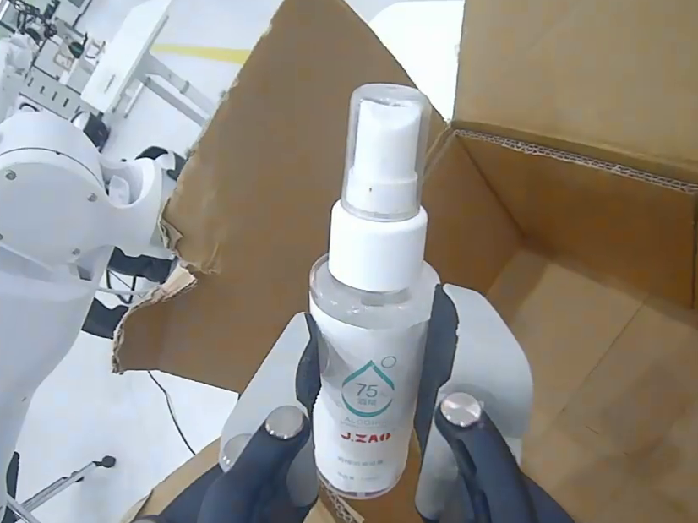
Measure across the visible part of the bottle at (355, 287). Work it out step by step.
True size ≈ 3.6 cm
Opposite edges: (310, 279), (432, 301)
Apparent size = √((432 − 310)² + (301 − 279)²) = 124 px
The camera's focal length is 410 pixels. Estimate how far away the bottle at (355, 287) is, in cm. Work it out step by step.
Distance from the camera = focal length × true size / apparent size = 410 × 3.6 / 124 = 11.9 cm
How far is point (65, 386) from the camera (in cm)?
249.5
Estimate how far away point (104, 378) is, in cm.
223.3
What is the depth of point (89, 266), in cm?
31.3
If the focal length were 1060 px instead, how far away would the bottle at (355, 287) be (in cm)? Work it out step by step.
Distance from the camera = focal length × true size / apparent size = 1060 × 3.6 / 124 = 30.8 cm
